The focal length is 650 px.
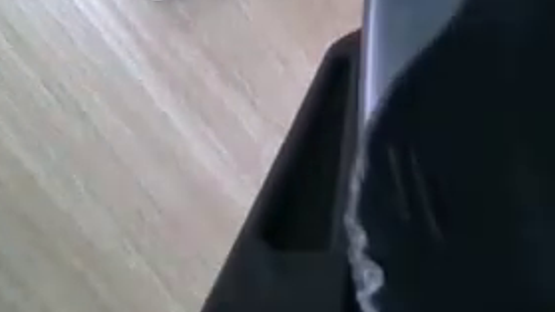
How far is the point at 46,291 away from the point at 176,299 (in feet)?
0.20

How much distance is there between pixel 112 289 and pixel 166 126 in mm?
87

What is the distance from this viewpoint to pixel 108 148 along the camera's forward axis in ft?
1.21

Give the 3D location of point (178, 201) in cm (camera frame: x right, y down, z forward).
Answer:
(-5.0, 2.3, 36.9)

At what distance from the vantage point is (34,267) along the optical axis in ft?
1.18

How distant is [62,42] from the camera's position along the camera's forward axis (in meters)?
0.37

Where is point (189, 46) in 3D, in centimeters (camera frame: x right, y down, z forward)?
(-4.7, -6.2, 38.0)

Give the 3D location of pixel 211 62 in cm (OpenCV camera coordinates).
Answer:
(-3.5, -5.3, 38.0)

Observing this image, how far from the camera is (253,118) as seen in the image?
0.38 metres

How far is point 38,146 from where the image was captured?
36.7 centimetres

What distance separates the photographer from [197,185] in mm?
371

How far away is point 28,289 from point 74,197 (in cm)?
4.7

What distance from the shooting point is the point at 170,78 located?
37.7 cm

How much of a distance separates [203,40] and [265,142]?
67 mm

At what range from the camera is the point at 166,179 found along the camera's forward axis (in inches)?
14.56

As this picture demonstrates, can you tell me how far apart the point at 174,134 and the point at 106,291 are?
85mm

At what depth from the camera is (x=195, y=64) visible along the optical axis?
379 millimetres
